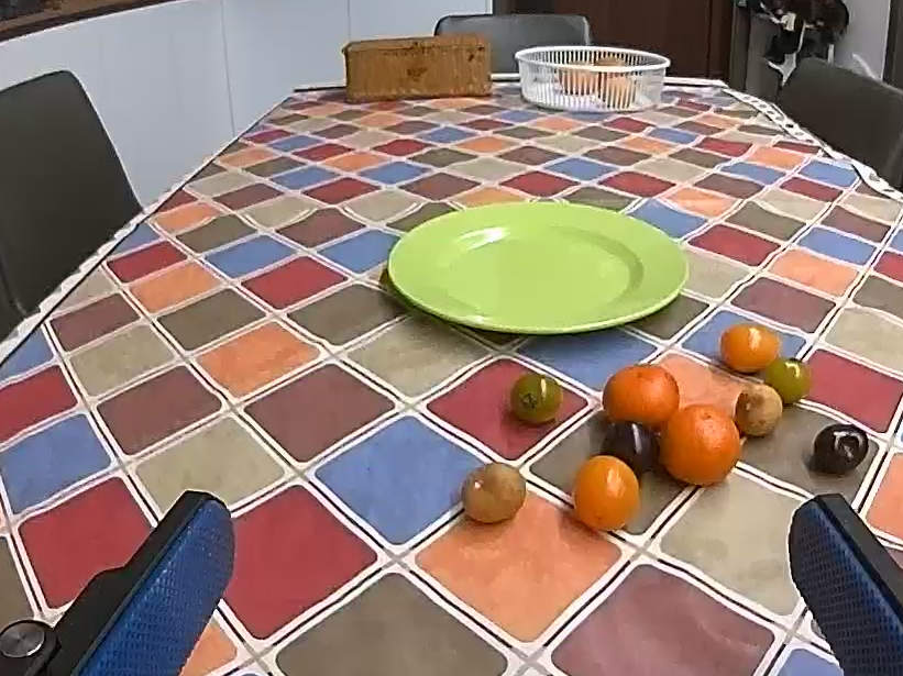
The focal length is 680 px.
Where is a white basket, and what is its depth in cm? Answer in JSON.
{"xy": [559, 77], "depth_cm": 99.2}
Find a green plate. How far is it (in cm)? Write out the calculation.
Location: (540, 266)
Opposite edges: (387, 267), (686, 267)
Size in the image = 686 - 387 = 299 px
Actual size ~ 21.6 cm
Depth = focal length * actual size / size in the image = 680 * 21.6 / 299 = 49.1 cm
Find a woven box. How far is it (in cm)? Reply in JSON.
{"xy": [406, 67], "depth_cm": 109.4}
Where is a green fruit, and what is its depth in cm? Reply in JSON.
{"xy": [533, 400], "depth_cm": 34.3}
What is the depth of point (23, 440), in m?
0.33
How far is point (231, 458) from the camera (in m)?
0.33
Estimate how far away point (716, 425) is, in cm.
30.5
